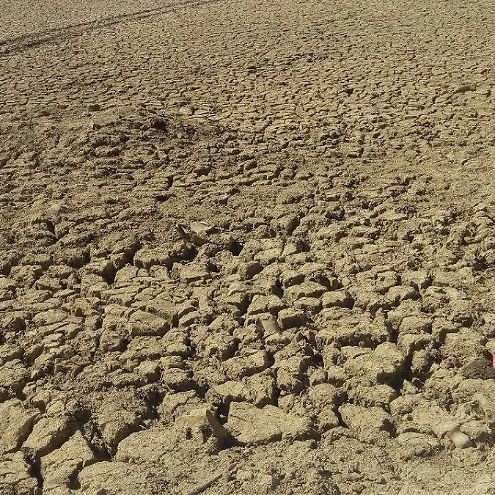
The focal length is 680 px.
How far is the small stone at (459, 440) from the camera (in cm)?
204.5
